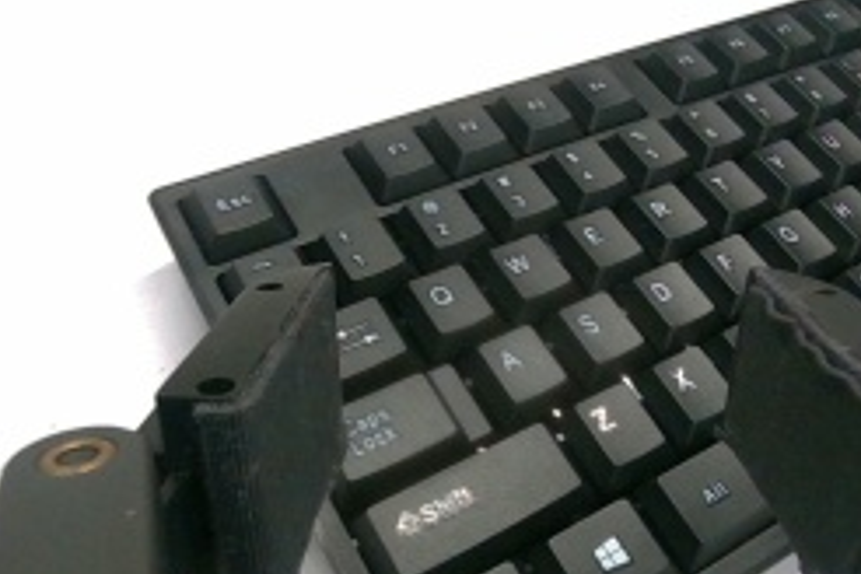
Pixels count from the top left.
Input: How long is the Shift key near <456, 523> in reality?
Output: ~3.8 centimetres
Input: How far should the jaws open to grab the Shift key near <456, 523>?
Output: ~1.8 centimetres
Input: Guess how far the Shift key near <456, 523> is from the lens.
Output: ~12.7 centimetres
